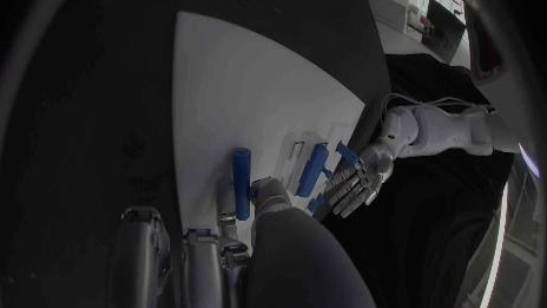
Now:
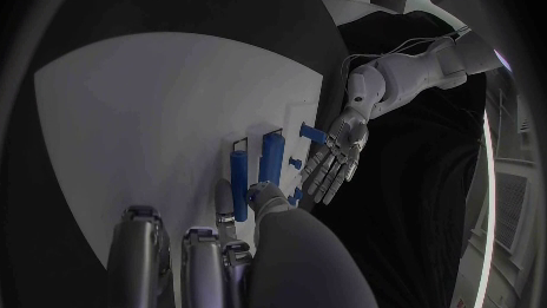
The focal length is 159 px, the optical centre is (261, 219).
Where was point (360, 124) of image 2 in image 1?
[387, 158]
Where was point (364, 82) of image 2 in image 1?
[400, 123]
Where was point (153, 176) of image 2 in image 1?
[233, 146]
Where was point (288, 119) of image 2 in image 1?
[330, 135]
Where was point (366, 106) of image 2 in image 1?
[396, 145]
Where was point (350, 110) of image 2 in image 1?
[382, 143]
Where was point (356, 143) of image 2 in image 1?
[381, 174]
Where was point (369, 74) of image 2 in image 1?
[405, 118]
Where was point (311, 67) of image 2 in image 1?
[357, 95]
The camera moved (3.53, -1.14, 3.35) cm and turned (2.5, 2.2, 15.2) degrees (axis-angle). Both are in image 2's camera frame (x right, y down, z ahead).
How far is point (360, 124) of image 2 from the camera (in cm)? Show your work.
Match in image 1: (387, 158)
Lens distortion: too large to triangulate
Estimated depth ≈ 28.6 cm
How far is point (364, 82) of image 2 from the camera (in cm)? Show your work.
Match in image 1: (400, 123)
Lens distortion: too large to triangulate
Estimated depth ≈ 26.5 cm
